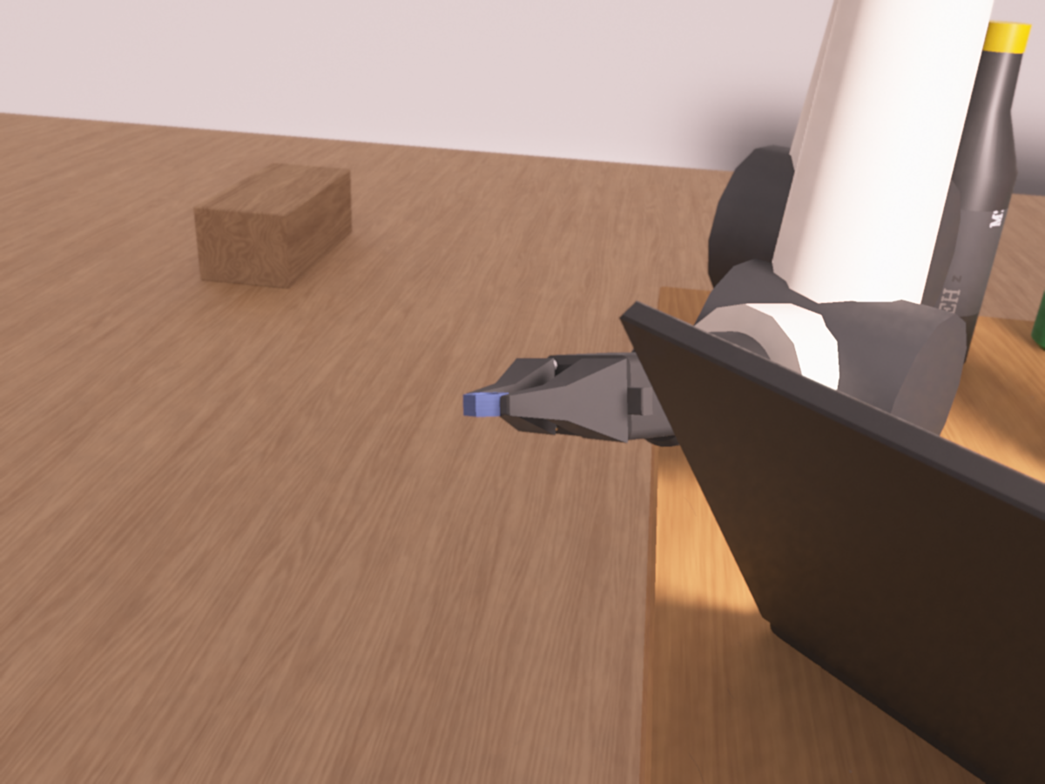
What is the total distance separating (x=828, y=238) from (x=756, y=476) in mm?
236

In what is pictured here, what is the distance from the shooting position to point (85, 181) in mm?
4116

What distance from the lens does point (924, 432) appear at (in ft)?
0.711

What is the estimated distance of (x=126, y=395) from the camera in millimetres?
2322

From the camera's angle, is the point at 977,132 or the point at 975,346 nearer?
the point at 977,132

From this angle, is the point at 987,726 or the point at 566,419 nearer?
the point at 987,726

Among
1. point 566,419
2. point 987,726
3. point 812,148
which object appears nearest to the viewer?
point 987,726

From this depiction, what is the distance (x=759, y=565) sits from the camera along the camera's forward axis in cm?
35.9

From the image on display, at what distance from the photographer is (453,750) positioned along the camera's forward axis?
136.9 cm

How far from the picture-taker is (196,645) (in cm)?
153.8

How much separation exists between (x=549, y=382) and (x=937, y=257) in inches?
12.02

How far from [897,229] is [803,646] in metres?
0.220

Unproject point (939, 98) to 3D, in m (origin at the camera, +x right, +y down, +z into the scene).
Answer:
(0.213, -0.150, 0.488)

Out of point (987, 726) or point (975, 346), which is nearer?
point (987, 726)

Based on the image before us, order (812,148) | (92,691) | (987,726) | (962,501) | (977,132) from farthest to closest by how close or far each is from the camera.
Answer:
(92,691), (977,132), (812,148), (987,726), (962,501)

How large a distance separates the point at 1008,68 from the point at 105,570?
160.6 centimetres

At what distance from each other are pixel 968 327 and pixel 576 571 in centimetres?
117.7

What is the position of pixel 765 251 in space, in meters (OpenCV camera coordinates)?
(0.142, -0.082, 0.558)

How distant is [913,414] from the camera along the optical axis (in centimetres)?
47.3

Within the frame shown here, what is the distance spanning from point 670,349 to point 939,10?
331mm

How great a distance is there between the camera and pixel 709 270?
592 mm

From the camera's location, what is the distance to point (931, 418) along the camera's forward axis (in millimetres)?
500

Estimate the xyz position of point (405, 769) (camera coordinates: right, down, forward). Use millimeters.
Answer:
(-164, 528, 1333)
